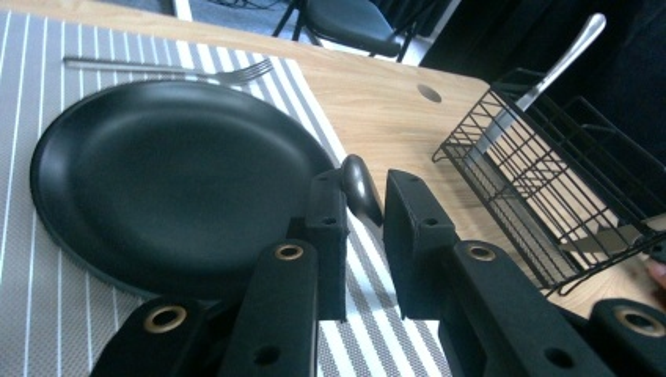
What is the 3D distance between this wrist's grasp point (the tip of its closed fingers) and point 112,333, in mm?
169

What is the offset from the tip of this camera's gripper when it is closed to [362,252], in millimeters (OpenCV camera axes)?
(16, 50, 187)

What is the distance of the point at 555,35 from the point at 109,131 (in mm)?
1632

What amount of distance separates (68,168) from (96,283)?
0.080m

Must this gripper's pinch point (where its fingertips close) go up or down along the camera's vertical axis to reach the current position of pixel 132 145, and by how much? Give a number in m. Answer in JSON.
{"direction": "up", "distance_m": 0.040}

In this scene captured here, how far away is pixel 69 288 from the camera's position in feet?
0.632

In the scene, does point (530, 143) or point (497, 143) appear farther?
point (530, 143)

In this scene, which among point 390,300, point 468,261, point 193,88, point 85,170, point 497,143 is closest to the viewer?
point 468,261

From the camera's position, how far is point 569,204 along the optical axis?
0.541m

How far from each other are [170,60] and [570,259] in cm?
52.9

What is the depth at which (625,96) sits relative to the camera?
116.4 centimetres

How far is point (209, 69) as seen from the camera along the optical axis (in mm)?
377

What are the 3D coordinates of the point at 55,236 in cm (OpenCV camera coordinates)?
(-14.9, 2.6, 18.2)

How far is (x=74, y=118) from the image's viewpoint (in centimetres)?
23.7

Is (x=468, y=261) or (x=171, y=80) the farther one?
(x=171, y=80)

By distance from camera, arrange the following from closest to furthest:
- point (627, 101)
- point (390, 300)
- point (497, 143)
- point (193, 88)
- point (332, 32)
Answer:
point (390, 300), point (193, 88), point (497, 143), point (332, 32), point (627, 101)

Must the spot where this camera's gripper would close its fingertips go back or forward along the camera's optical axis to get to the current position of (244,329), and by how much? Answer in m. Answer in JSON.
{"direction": "back", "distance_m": 0.061}

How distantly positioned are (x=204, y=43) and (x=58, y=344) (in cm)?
34.7

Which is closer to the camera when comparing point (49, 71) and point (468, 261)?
point (468, 261)

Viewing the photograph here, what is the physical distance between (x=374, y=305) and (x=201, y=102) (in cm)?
23.1

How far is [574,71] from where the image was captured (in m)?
1.293

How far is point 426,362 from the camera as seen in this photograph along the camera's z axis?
25.6 centimetres

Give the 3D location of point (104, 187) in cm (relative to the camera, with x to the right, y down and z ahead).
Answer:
(-15.6, 0.0, 23.2)

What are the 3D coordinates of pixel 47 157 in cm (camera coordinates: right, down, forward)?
(-17.8, -1.9, 21.2)

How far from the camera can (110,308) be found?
0.194 metres

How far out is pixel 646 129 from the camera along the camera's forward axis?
3.682 feet
